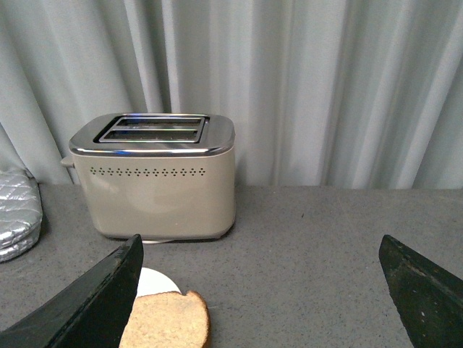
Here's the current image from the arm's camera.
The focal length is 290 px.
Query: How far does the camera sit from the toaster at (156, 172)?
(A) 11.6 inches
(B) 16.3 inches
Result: B
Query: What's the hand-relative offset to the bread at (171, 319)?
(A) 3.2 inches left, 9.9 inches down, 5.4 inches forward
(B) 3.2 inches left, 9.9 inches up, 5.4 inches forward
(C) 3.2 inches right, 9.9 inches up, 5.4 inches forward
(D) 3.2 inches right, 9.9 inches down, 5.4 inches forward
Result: A
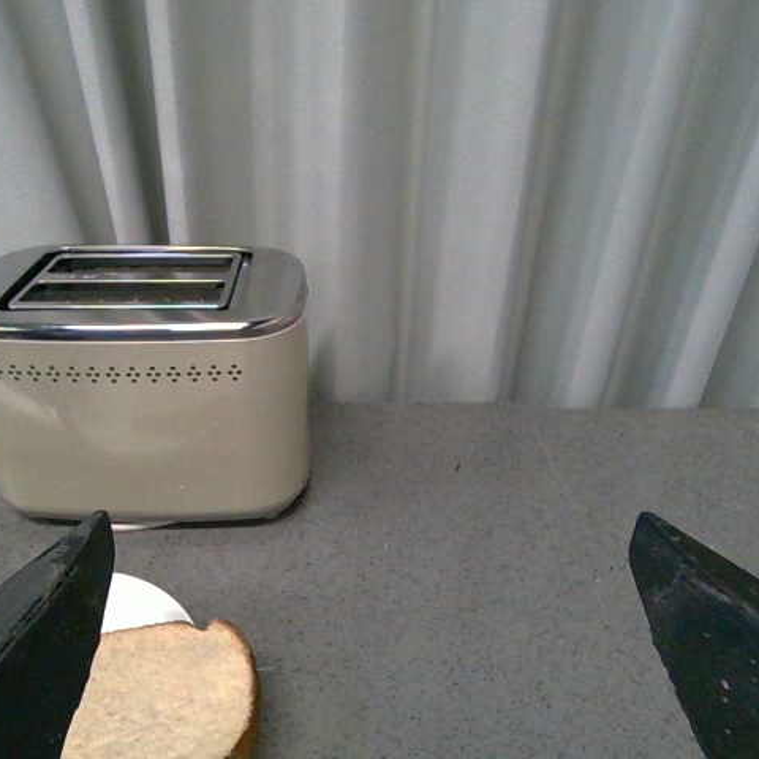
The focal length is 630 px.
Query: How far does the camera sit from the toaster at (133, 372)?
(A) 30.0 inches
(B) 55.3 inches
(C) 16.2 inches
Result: C
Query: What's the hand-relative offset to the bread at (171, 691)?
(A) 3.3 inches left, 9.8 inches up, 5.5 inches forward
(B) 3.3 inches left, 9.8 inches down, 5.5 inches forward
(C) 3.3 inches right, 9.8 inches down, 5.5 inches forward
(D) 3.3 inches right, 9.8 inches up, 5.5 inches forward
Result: B
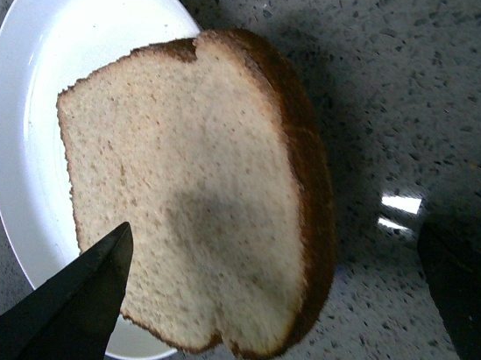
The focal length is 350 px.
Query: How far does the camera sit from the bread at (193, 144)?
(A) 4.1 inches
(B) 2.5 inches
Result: A
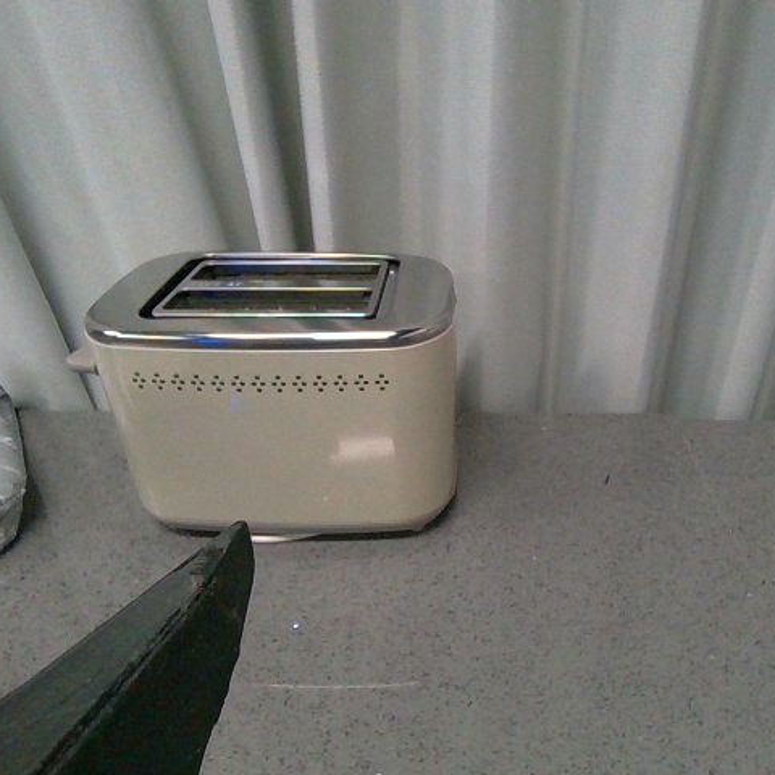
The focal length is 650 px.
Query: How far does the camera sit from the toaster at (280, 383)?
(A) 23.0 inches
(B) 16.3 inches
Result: B
